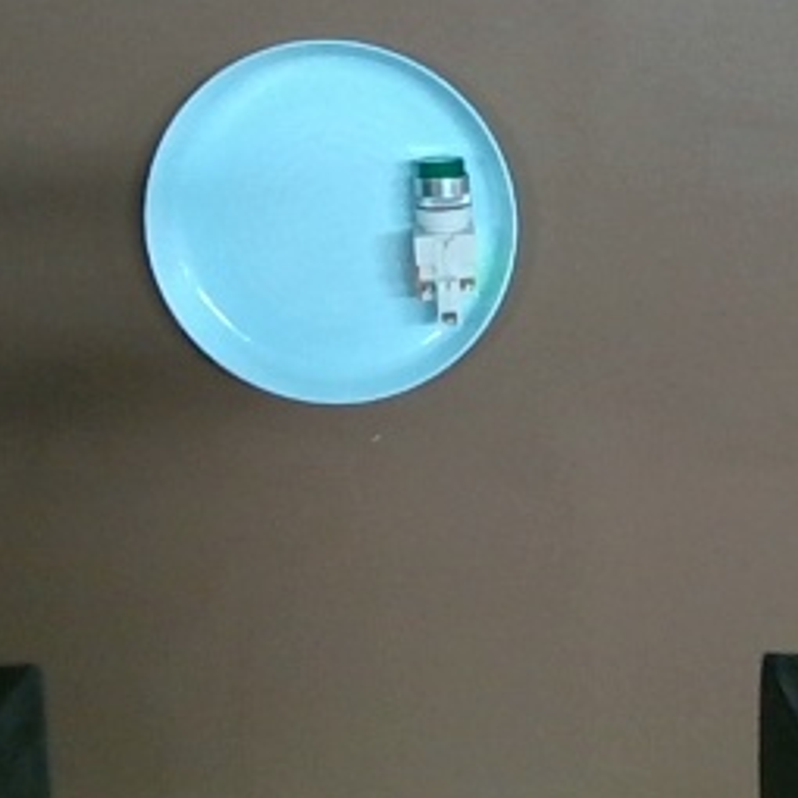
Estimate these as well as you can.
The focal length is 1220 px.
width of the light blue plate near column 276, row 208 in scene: 0.184 m
